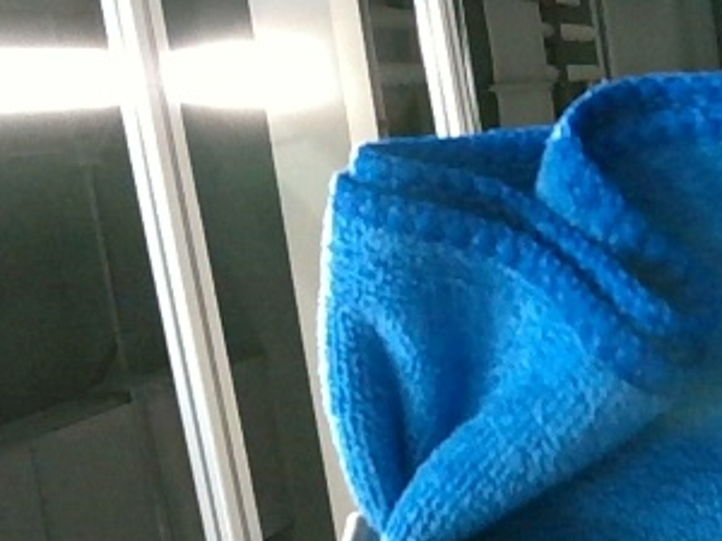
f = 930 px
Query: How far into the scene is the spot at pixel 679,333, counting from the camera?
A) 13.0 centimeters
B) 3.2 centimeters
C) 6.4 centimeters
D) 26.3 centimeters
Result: A
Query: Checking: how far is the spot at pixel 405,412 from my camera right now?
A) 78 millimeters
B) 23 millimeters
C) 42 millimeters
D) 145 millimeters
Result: D
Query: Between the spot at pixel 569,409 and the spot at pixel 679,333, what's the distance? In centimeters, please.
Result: 1.9 centimeters
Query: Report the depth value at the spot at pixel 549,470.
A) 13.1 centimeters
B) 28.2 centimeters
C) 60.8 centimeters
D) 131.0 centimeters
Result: A
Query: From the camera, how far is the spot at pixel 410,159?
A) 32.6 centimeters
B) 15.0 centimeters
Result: B
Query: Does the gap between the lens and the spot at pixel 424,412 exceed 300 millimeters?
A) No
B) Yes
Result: A
